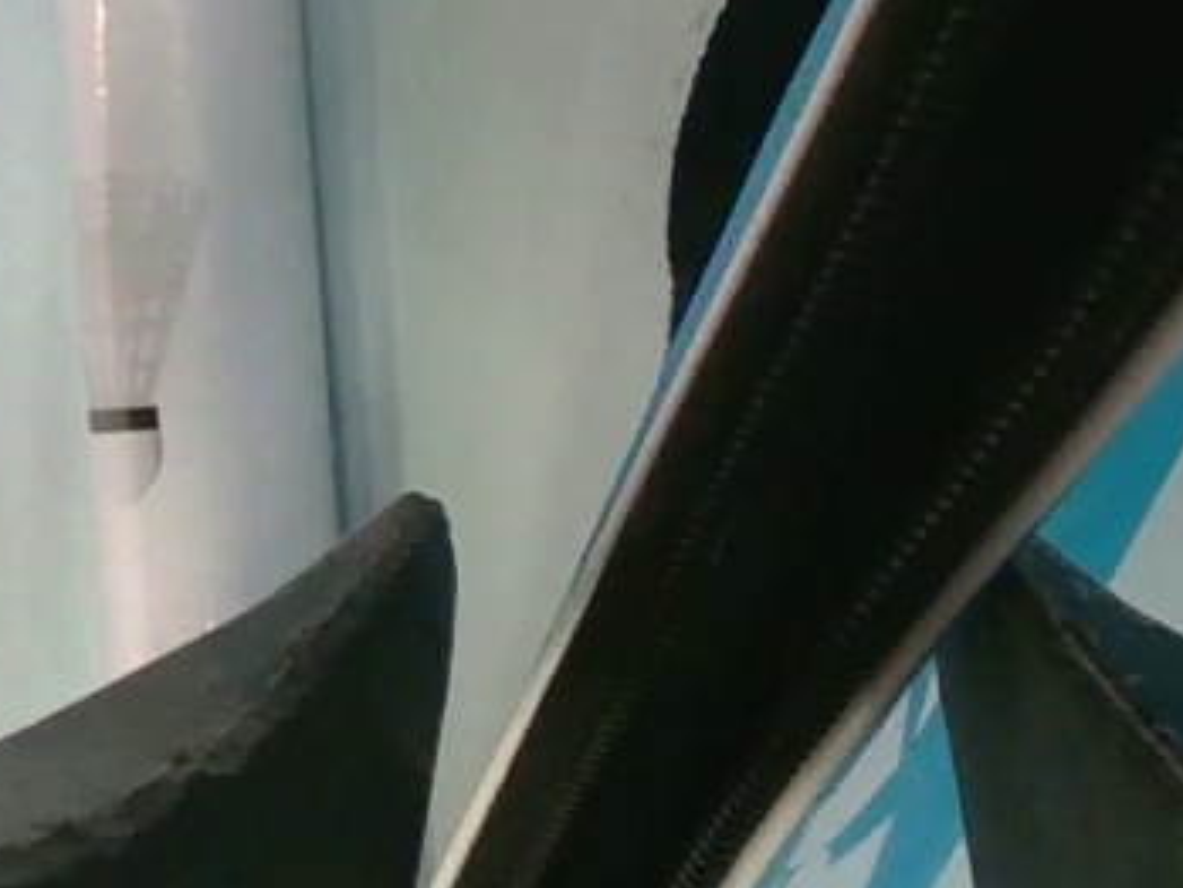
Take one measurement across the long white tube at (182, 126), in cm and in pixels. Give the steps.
Physical size ≈ 5.9 cm
Edge pixels: (71, 136), (307, 115)
Apparent size = √((307 − 71)² + (136 − 115)²) = 237 px
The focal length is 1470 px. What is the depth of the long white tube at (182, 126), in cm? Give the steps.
Depth = focal length × physical size / apparent size = 1470 × 5.9 / 237 = 36.6 cm
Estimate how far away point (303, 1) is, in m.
0.420
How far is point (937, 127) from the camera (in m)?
0.093
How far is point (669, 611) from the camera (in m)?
0.115
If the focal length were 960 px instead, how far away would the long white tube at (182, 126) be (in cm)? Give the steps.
Depth = focal length × physical size / apparent size = 960 × 5.9 / 237 = 23.9 cm
